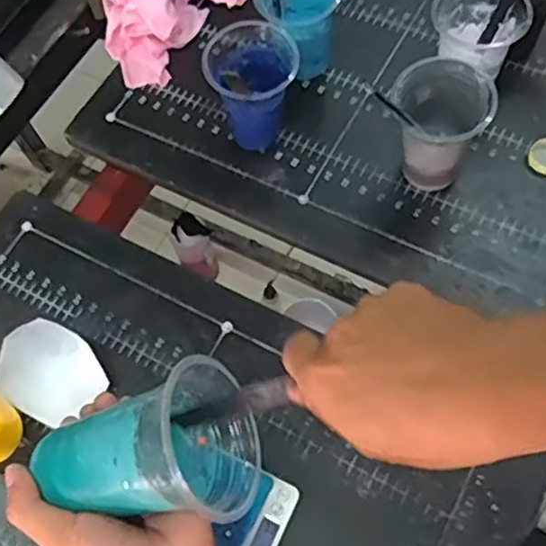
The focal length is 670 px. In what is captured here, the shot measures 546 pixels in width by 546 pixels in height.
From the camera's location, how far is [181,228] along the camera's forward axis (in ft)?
4.495

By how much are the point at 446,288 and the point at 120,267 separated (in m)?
0.322

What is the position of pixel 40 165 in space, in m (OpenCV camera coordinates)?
(-0.587, -0.270, 1.669)

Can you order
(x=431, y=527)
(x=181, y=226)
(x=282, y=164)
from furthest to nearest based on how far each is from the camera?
1. (x=181, y=226)
2. (x=282, y=164)
3. (x=431, y=527)

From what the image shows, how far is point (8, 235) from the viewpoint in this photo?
699mm

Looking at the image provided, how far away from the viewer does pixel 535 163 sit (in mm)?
670

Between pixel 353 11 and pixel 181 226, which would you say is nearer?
pixel 353 11

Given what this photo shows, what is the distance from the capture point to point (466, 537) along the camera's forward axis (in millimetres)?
537

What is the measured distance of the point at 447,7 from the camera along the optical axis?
659 mm

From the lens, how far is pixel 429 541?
53.4cm

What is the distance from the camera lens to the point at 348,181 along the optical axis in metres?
0.689

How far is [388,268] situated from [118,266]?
269mm

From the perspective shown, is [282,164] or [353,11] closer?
[282,164]

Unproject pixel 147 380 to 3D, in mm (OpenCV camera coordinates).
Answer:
(-116, 100, 615)

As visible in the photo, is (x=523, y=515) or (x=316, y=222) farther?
(x=316, y=222)

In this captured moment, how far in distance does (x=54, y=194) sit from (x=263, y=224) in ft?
3.891

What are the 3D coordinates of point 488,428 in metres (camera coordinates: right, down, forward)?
(0.091, 0.066, 0.283)

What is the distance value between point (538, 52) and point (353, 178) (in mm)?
257

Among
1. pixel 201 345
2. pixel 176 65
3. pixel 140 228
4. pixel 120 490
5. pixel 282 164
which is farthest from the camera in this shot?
pixel 140 228

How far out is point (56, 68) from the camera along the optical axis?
0.758m

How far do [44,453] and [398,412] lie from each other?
21.9 centimetres

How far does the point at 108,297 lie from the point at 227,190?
0.165 meters

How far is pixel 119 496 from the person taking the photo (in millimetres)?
361
